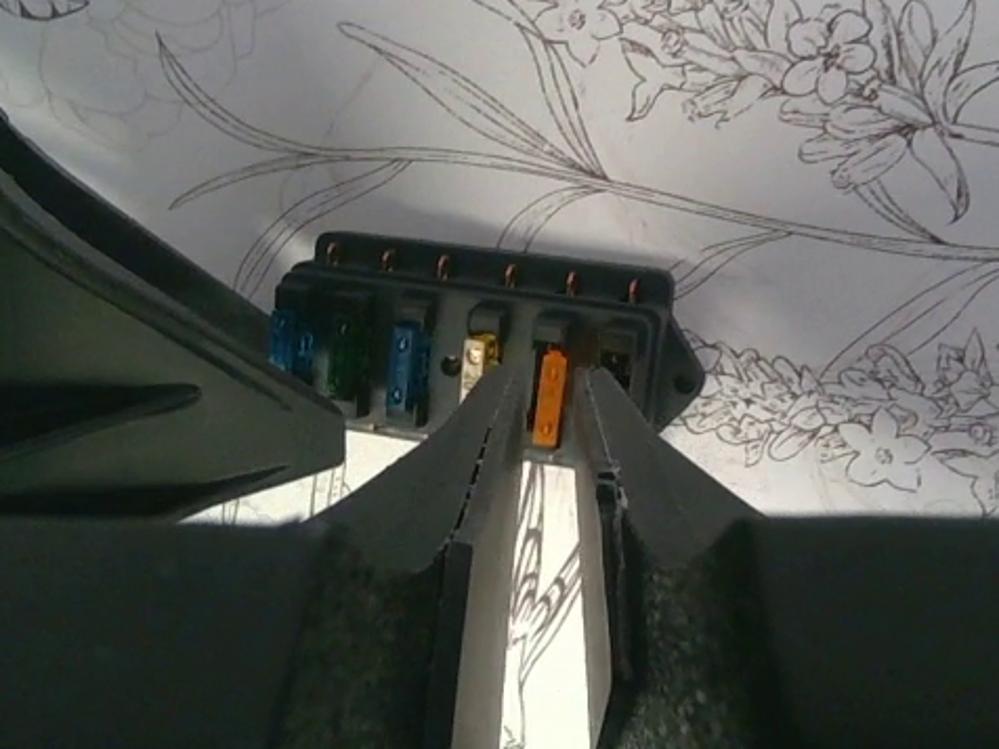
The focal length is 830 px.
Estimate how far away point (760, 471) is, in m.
0.207
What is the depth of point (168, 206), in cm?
23.5
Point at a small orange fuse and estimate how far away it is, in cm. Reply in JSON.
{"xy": [546, 429], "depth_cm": 17.9}
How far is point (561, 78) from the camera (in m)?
0.208
